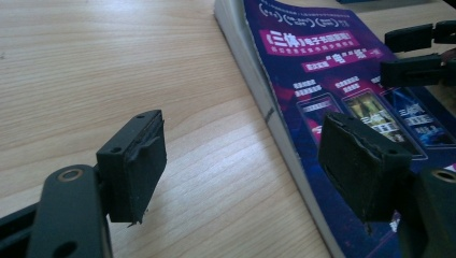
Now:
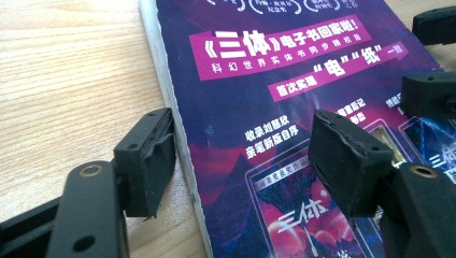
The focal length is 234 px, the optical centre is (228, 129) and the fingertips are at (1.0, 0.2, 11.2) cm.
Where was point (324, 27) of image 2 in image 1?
[330, 35]
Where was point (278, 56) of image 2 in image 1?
[304, 49]
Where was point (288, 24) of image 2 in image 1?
[308, 32]
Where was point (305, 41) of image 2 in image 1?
[319, 42]
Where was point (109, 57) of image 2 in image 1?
[202, 44]
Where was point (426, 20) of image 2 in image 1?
[392, 36]
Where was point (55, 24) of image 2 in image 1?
[167, 23]
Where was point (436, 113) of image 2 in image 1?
[401, 83]
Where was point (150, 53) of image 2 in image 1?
[227, 43]
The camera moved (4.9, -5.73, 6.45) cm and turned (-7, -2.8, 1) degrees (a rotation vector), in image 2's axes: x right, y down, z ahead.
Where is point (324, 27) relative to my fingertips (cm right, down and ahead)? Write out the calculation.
Same point in image 1: (330, 35)
Lens distortion: small
Without the rotation = (330, 35) rotated by (7, 2.8, -1) degrees = (349, -5)
Disparity in y = -5 - 27 = -32 px
Pixels from centre = -5 - 129 = -134 px
Depth = (focal length * move down - pixels from centre * move ahead) / disparity = (234 * (-5.73) - (-134) * 6.45) / (-32) = (-1340.82 - (-864.3)) / (-32) = -476.52 / (-32) = 14.9 cm
Right of the camera = (x - centre x) * depth / focal length = (324 - 228) * 14.9 / 234 = 6.1 cm
Down from the camera = (y - centre y) * depth / focal length = (27 - 129) * 14.9 / 234 = -6.5 cm
Offset = (right, down, depth) - fingertips = (6.1, -6.5, 14.9) - (1.0, 0.2, 11.2) = (5.1, -6.7, 3.7) cm
Would closing now pinch that exact spot? no
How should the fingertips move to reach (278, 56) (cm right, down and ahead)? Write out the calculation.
Same point in image 1: (304, 49)
Lens distortion: small
Without the rotation = (304, 49) rotated by (7, 2.8, -1) degrees = (319, 12)
Disparity in y = 12 - 56 = -44 px
Pixels from centre = 12 - 129 = -117 px
Depth = (focal length * move down - pixels from centre * move ahead) / disparity = (234 * (-5.73) - (-117) * 6.45) / (-44) = (-1340.82 - (-754.65)) / (-44) = -586.17 / (-44) = 13.3 cm
Right of the camera = (x - centre x) * depth / focal length = (278 - 228) * 13.3 / 234 = 2.8 cm
Down from the camera = (y - centre y) * depth / focal length = (56 - 129) * 13.3 / 234 = -4.1 cm
Offset = (right, down, depth) - fingertips = (2.8, -4.1, 13.3) - (1.0, 0.2, 11.2) = (1.8, -4.3, 2.1) cm
Would closing now pinch that exact spot? no
